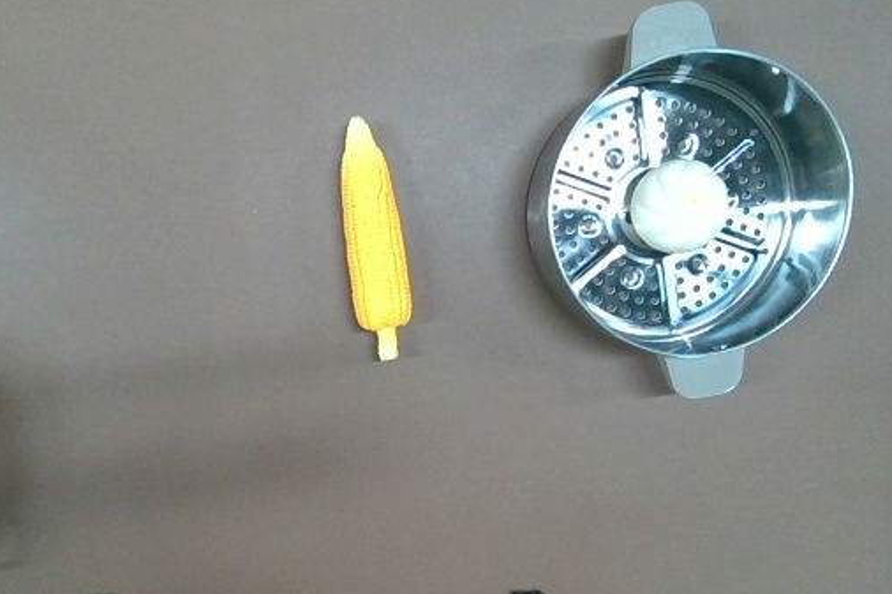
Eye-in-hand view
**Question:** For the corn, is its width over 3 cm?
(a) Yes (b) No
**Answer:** (a)

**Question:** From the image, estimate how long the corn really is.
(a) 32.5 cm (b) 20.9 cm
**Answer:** (b)

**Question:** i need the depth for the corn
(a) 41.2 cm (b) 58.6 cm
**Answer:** (b)

